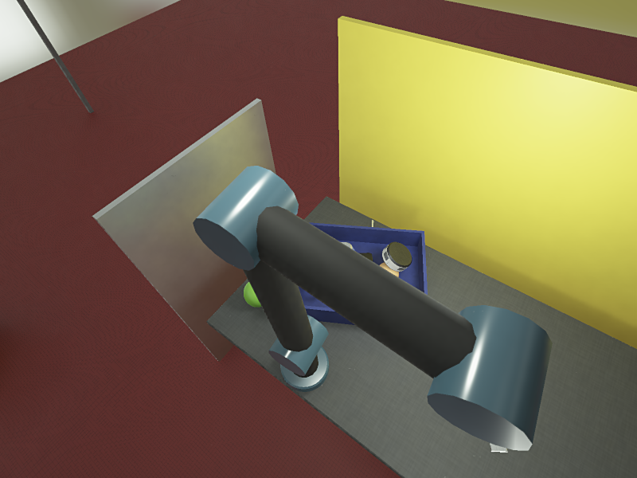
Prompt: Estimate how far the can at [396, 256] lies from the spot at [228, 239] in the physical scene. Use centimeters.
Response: 67.4 centimeters.

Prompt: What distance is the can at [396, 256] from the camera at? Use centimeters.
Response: 100.8 centimeters.

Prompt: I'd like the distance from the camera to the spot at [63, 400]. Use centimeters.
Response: 170.9 centimeters.

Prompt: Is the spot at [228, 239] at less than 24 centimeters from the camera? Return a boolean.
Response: False

